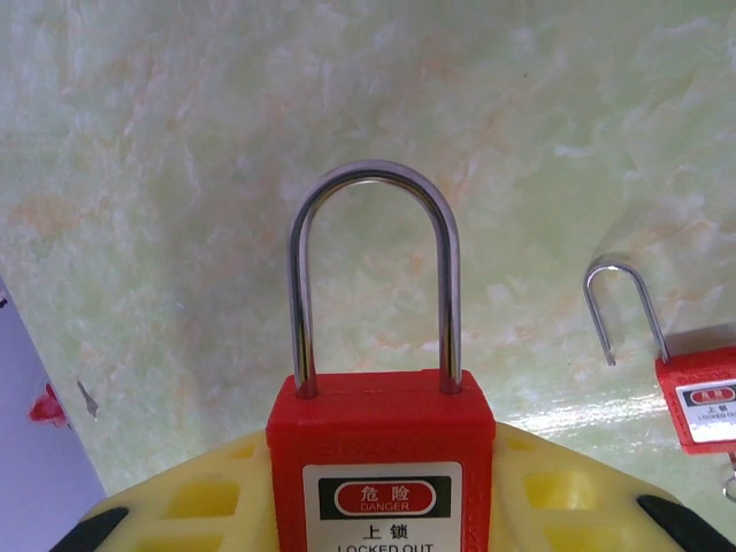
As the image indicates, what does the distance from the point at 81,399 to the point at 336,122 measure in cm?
49.5

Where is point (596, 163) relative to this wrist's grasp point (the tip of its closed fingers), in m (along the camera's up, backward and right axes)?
(0.095, -0.136, 0.114)

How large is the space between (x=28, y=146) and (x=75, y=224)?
9.9cm

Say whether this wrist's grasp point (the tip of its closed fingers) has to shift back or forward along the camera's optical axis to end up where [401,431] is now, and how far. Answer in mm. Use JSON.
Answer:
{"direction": "back", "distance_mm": 23}

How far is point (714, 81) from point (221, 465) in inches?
9.83

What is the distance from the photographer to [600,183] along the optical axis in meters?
0.231

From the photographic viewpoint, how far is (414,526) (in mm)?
58

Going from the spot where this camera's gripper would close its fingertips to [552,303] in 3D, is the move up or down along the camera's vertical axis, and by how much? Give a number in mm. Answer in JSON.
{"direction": "up", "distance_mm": 21}

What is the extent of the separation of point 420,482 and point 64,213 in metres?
0.523

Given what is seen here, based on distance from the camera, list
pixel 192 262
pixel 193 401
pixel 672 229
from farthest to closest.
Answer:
pixel 193 401 → pixel 192 262 → pixel 672 229

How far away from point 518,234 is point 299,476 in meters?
0.214

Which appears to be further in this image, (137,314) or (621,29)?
(137,314)

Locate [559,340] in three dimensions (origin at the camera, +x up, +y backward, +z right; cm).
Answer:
(-3.7, -26.0, 11.0)

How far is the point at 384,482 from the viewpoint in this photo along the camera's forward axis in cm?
6.9

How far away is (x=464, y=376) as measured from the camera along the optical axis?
0.273 ft

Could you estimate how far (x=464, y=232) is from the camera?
0.271 m

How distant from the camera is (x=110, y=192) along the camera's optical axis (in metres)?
0.421

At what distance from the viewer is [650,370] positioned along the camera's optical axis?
0.792ft

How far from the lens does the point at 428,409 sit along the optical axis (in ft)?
0.234

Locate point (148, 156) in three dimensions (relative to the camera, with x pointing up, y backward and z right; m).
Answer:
(0.104, -0.385, -0.192)

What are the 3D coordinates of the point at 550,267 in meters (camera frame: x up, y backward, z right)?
(0.005, -0.252, 0.101)

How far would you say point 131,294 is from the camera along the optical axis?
0.446 metres

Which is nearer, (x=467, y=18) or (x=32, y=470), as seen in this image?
(x=467, y=18)

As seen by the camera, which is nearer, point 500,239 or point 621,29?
point 621,29

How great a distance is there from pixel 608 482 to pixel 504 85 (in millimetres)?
225

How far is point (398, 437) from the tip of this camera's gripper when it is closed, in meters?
0.025

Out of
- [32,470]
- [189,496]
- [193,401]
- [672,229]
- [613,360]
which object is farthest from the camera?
[32,470]
